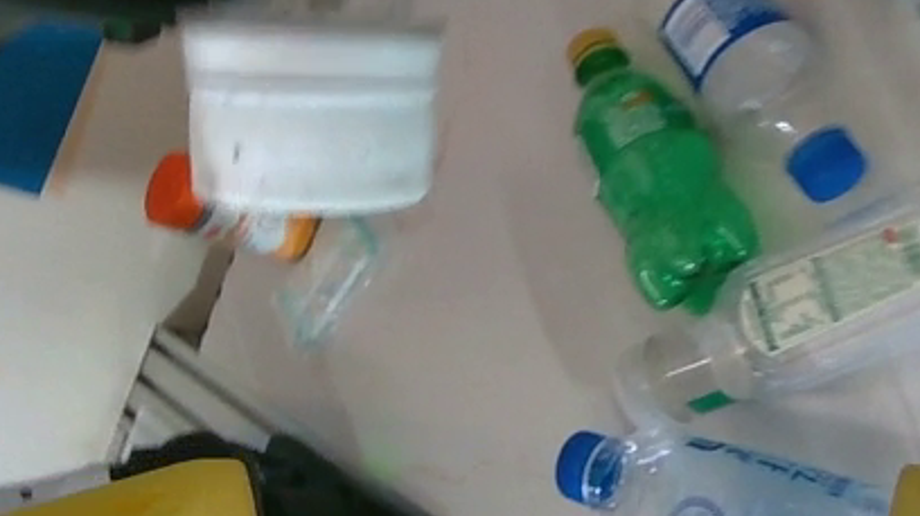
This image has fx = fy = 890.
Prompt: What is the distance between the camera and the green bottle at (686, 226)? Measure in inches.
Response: Somewhere near 15.2 inches.

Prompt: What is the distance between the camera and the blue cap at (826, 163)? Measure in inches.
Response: Somewhere near 14.5 inches.

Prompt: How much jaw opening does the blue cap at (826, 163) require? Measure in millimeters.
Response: Around 29 millimeters across.

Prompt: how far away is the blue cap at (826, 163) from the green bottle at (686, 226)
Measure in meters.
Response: Best guess: 0.064 meters.

